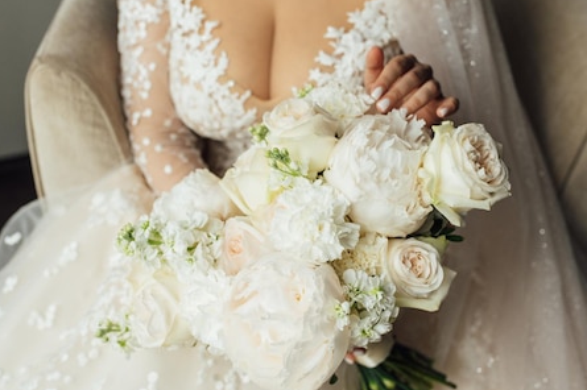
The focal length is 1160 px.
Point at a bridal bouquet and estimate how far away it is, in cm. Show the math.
Pixel: (311, 248)
Endpoints: (106, 339), (501, 161)
Size in the image = √((501 - 106)² + (339 - 161)²) = 433 px
True size ≈ 33.0 cm
Depth = focal length × true size / size in the image = 1160 × 33.0 / 433 = 88.4 cm
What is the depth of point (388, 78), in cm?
104.4
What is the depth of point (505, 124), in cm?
115.4
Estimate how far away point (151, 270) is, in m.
0.91
